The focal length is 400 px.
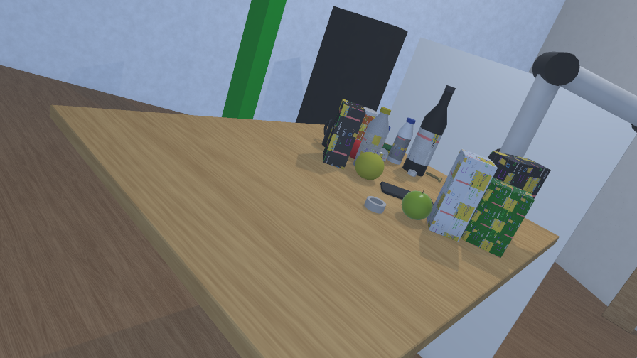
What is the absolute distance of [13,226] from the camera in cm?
173.2

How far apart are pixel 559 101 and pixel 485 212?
2.529ft

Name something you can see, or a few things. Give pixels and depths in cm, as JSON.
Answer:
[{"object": "bottle", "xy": [429, 135], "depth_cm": 129.4}, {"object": "box", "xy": [343, 133], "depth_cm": 110.8}]

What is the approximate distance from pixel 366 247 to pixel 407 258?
8.6 cm

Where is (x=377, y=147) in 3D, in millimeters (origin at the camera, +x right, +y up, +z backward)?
(173, 92, -1174)

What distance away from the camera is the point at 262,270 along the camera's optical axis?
0.591 m

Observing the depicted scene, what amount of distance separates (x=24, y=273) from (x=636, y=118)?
2.092 meters

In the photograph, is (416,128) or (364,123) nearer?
(364,123)

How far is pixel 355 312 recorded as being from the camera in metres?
0.574

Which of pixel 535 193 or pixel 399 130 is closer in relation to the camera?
pixel 535 193

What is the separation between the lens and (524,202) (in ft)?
2.917

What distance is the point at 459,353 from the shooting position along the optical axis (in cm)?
171.9

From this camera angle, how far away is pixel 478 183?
88.8cm

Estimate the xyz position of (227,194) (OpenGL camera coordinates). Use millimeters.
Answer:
(-175, -29, -772)

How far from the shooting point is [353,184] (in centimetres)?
106.0

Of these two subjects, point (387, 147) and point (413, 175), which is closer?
point (413, 175)

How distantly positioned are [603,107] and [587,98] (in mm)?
53

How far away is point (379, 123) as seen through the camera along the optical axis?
3.786ft
